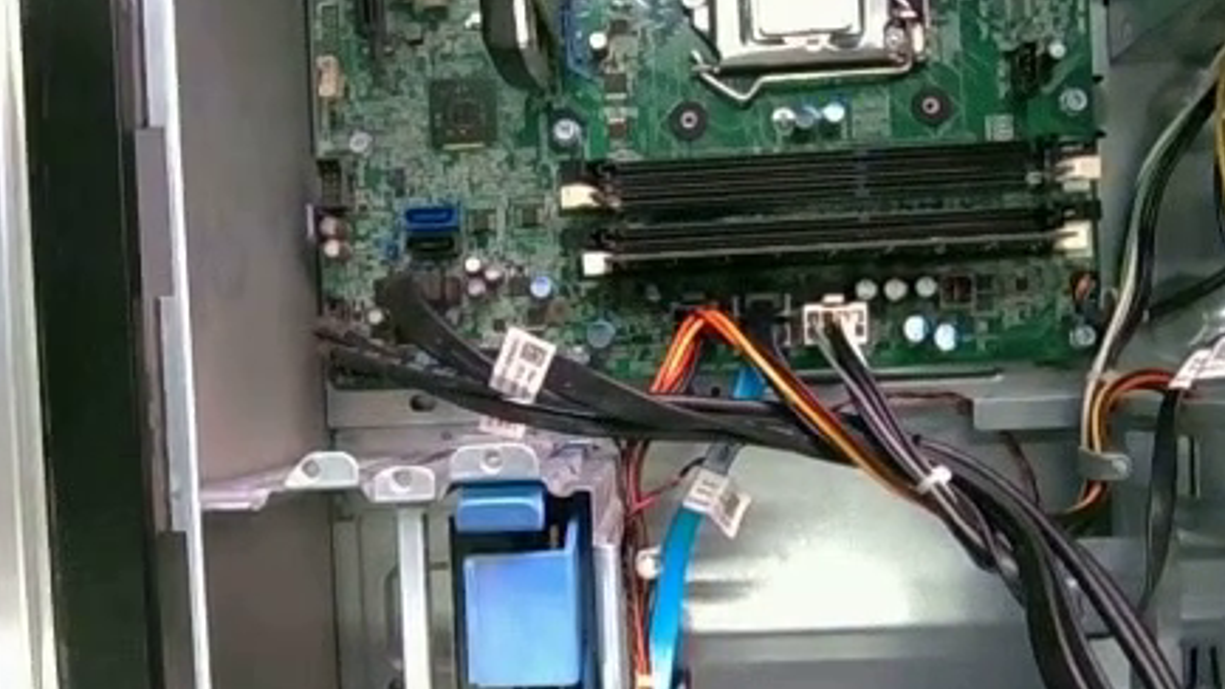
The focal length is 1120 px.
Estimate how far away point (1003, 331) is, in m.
0.346
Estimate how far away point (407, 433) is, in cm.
36.9
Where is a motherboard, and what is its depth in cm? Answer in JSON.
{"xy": [701, 1], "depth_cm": 34.8}
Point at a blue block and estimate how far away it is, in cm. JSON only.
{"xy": [520, 600], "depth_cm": 21.7}
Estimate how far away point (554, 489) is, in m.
0.221
